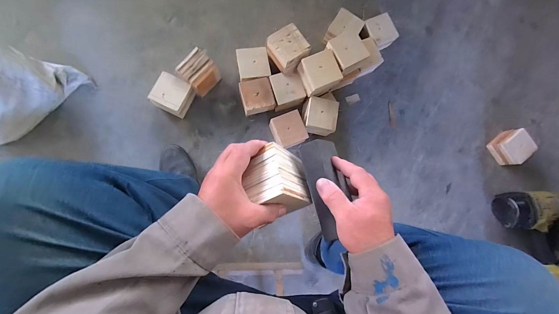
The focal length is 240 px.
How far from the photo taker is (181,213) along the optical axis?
28.6 centimetres

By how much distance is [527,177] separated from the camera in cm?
88.8

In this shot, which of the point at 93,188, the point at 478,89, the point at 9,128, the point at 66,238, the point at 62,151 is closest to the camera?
the point at 66,238

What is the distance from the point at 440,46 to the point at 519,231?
692mm

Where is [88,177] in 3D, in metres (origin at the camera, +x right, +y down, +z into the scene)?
(-0.249, 0.027, 0.319)

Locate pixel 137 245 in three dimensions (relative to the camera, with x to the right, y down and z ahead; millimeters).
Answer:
(-149, 93, 256)

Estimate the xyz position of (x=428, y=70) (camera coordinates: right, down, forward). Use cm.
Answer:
(52.6, -30.6, 86.4)

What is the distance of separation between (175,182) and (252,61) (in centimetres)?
41.5

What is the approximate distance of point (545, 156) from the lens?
2.854ft

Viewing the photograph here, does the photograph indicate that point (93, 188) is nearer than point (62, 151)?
Yes

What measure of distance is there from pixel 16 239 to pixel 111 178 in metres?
0.117

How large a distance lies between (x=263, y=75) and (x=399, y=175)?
0.555 m

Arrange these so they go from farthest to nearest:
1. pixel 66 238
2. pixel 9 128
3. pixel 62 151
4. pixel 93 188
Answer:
pixel 62 151 → pixel 9 128 → pixel 93 188 → pixel 66 238

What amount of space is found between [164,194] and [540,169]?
123.2cm

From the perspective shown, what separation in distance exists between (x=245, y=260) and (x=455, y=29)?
1097 mm

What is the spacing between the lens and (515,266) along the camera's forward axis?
0.318 m

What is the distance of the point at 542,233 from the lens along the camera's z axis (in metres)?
0.766

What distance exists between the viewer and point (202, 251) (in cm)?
27.0

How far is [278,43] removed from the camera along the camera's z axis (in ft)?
2.236

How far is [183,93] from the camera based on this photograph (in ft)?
2.344

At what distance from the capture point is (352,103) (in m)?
0.831
